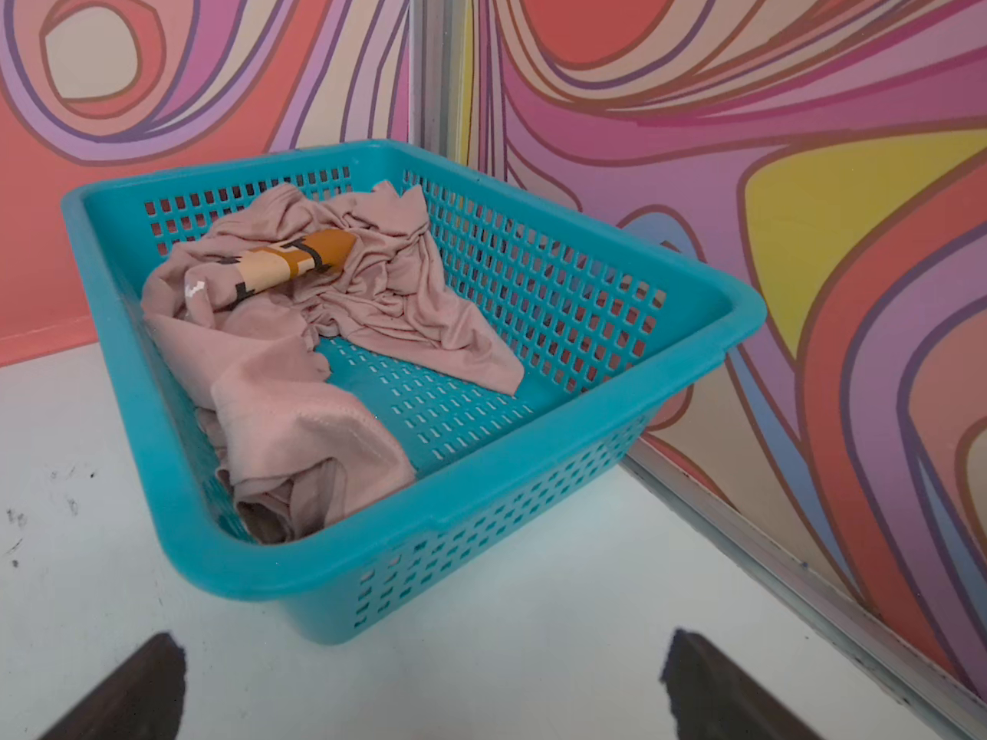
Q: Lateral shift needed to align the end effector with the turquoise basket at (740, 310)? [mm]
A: right by 139 mm
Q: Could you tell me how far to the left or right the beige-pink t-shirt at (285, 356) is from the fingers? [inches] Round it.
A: left by 2 in
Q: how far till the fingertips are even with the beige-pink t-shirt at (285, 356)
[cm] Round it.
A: 14 cm
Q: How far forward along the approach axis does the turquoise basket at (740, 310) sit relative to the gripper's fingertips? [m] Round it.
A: 0.14 m
